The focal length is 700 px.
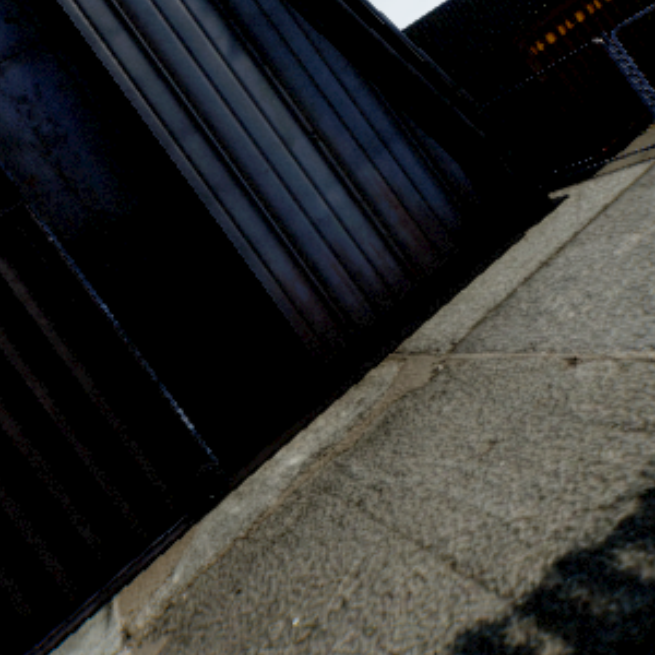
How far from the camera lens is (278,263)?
9.53 meters

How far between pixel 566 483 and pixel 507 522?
0.45m

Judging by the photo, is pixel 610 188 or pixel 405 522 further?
pixel 610 188

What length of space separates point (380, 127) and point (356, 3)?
187 cm

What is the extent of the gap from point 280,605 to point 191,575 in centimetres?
199

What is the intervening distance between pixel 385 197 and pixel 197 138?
9.37 feet

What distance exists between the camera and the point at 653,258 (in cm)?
684

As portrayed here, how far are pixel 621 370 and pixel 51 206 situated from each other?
6675 mm

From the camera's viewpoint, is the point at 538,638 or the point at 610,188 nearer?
the point at 538,638

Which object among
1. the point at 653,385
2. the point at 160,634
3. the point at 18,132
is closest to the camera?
the point at 653,385

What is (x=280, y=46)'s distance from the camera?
31.6ft

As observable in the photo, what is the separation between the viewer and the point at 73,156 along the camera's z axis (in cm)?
860

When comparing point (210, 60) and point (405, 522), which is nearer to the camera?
point (405, 522)

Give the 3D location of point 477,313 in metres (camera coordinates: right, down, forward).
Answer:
(1.81, -0.23, 8.79)

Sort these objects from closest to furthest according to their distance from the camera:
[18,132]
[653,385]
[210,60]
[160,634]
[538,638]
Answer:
[538,638], [653,385], [160,634], [18,132], [210,60]

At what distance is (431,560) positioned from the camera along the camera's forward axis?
5028 millimetres

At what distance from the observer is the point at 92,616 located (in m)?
8.27

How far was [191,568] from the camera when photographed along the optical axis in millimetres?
7622

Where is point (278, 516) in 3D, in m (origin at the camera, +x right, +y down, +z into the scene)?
(-0.51, 1.80, 7.33)

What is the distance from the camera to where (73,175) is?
28.2 feet

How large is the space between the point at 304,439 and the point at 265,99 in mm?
4647

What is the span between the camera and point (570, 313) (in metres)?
6.99

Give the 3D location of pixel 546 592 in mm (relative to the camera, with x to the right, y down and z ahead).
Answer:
(1146, 1359, 4096)
